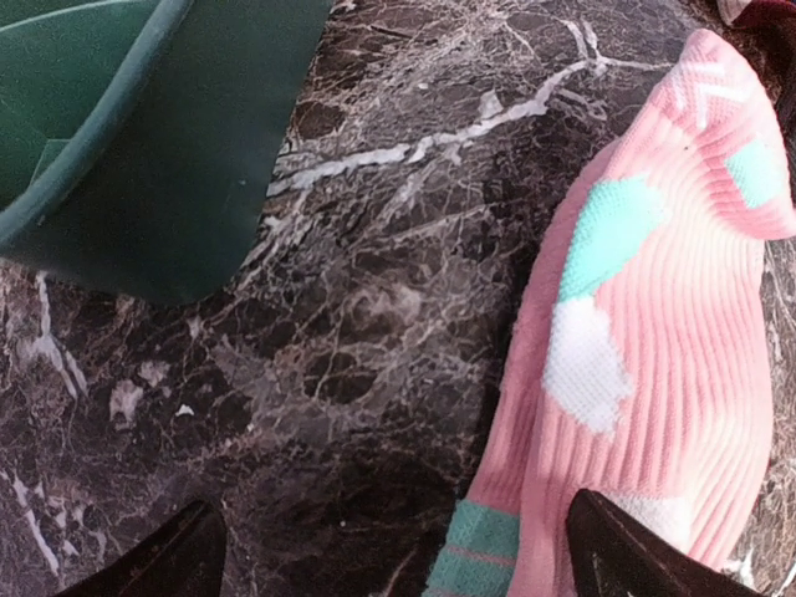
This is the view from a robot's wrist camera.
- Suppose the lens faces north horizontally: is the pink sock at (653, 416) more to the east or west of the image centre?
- east
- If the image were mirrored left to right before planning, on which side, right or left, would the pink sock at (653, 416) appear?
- left
